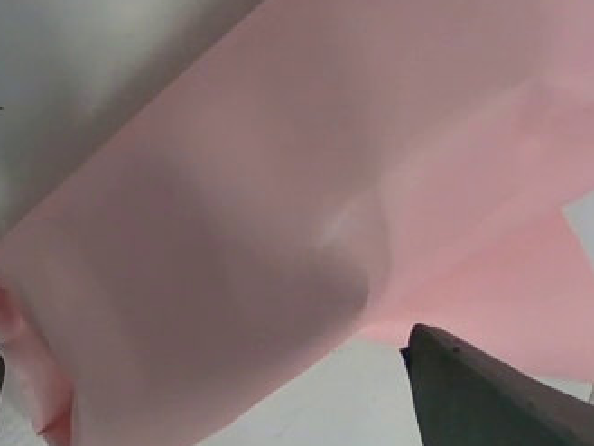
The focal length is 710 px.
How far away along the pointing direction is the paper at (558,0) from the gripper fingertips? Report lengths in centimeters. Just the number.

6

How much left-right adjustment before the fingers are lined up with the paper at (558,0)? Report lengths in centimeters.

right by 8

